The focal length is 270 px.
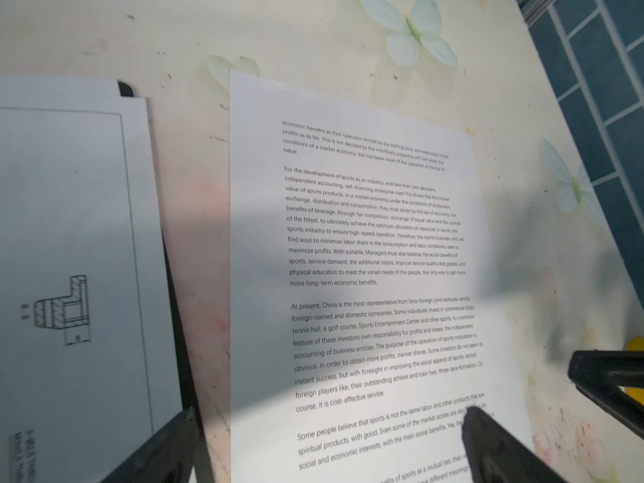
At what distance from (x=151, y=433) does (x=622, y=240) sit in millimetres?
534

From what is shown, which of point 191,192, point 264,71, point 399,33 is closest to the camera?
point 191,192

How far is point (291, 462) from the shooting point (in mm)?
130

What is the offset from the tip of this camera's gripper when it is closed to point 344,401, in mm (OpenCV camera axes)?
(12, 28, 57)

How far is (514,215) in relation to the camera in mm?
250

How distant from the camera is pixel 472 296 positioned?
0.667 ft

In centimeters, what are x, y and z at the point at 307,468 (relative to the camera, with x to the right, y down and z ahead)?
(-0.7, 11.0, 13.2)

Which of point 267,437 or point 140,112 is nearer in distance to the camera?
point 267,437

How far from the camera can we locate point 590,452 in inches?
8.01

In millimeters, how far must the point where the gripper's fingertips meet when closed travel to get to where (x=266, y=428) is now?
59

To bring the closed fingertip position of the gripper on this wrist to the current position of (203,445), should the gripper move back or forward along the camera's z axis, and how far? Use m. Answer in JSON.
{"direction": "forward", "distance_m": 0.030}

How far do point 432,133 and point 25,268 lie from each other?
0.899 feet

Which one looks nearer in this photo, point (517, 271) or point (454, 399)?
point (454, 399)

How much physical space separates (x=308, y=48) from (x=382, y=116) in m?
0.073

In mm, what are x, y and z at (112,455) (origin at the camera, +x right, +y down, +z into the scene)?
(-88, 83, 108)

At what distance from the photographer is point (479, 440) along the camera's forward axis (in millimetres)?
75

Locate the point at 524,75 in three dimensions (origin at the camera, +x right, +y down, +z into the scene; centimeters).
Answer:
(24.2, -18.3, 33.0)

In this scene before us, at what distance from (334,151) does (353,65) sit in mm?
83

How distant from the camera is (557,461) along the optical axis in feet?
0.621

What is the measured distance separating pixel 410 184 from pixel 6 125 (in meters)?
0.230

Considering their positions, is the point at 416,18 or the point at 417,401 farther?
the point at 416,18

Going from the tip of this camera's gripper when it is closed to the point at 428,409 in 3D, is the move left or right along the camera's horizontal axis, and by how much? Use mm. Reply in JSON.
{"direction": "right", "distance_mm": 67}

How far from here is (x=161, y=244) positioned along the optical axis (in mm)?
139

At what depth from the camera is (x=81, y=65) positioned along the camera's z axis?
0.502 ft

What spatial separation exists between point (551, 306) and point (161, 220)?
311 mm

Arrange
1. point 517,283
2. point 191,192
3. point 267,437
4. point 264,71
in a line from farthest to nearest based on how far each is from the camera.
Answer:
point 517,283, point 264,71, point 191,192, point 267,437

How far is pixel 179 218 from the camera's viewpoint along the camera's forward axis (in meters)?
0.147
